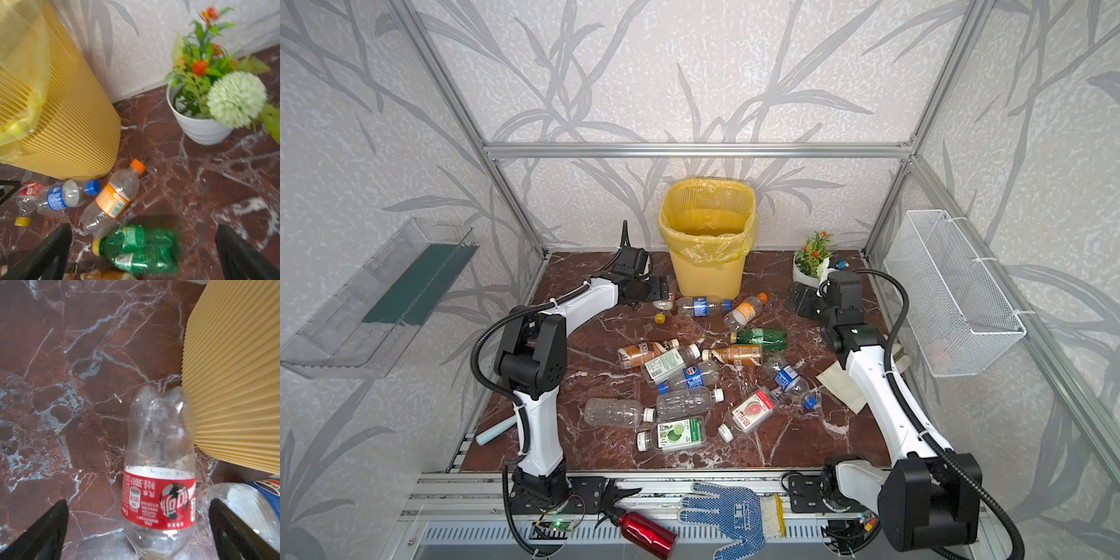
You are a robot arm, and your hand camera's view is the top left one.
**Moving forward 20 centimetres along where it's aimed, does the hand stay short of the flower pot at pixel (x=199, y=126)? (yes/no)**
No

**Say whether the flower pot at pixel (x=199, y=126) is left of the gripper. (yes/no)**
No

